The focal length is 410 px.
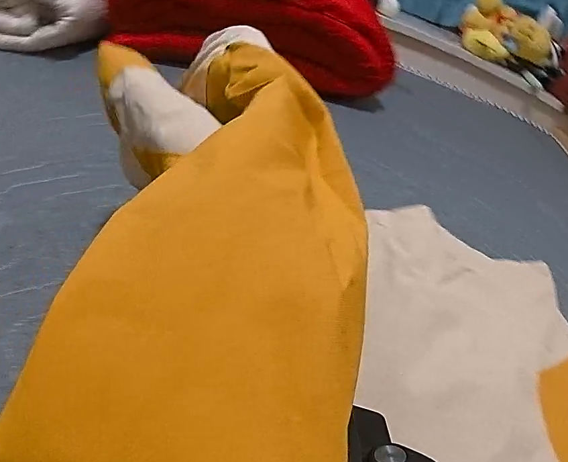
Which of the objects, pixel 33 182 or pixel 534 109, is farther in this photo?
pixel 534 109

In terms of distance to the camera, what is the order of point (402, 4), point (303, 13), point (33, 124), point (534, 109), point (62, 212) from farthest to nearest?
point (402, 4) > point (534, 109) > point (303, 13) > point (33, 124) > point (62, 212)

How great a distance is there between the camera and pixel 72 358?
6.1cm

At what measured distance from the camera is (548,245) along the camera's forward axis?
60.8 centimetres

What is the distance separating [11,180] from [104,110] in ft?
0.678

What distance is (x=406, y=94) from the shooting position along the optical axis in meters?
1.013

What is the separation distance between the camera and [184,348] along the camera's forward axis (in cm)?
6.8

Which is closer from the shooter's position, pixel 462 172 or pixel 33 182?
pixel 33 182

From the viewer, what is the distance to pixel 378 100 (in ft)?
2.924

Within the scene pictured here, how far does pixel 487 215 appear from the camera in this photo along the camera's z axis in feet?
2.002

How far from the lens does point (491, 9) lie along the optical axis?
1212 millimetres

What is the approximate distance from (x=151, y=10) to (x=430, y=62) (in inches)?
36.33

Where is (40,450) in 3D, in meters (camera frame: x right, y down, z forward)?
(-0.039, 0.033, 0.049)

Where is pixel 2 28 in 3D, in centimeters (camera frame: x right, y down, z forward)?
(-59.9, -43.9, 64.1)

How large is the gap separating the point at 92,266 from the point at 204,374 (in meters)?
0.033

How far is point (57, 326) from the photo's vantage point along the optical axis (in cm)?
6.6

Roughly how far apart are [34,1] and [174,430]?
89.2cm

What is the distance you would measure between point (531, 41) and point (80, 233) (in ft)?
4.917

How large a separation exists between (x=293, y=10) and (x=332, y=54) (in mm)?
119

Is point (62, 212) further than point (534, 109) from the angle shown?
No

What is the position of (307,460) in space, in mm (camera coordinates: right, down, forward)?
(4, 39, 62)

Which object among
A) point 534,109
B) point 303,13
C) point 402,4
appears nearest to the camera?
point 303,13

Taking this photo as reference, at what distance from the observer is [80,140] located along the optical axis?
480mm
